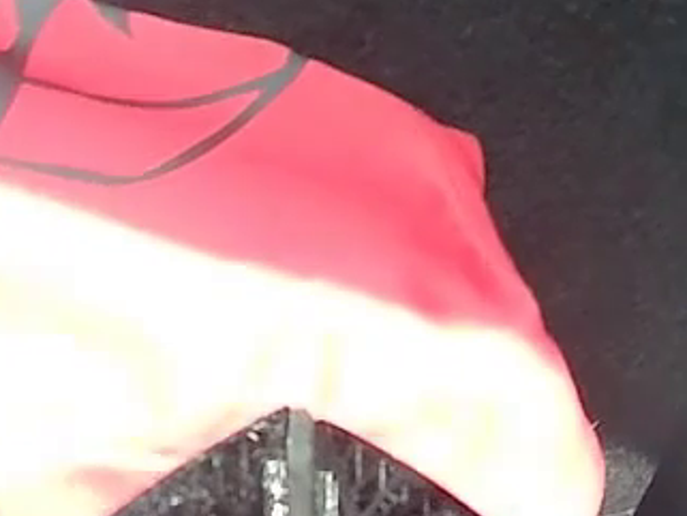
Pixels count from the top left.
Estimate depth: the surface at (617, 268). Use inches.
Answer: 9.7 in.
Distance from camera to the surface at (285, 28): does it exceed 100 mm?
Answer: Yes.
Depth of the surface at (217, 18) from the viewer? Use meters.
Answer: 0.236 m.
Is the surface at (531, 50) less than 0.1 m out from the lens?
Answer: No.
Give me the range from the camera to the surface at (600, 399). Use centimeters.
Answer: 25.0 cm.
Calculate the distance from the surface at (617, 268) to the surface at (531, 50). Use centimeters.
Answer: 5.9 cm.
